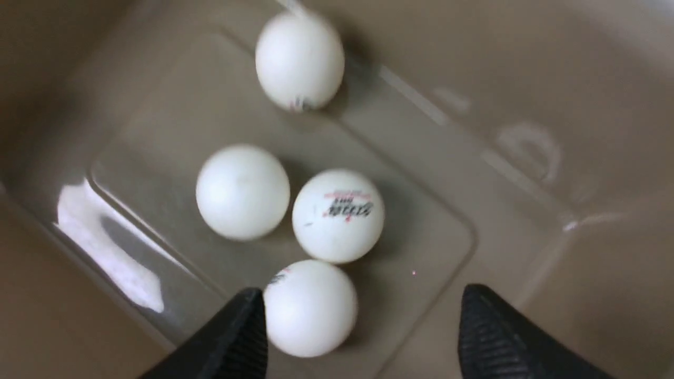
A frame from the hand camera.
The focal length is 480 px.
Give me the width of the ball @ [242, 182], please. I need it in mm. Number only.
38
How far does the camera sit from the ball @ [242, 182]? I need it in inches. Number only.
8
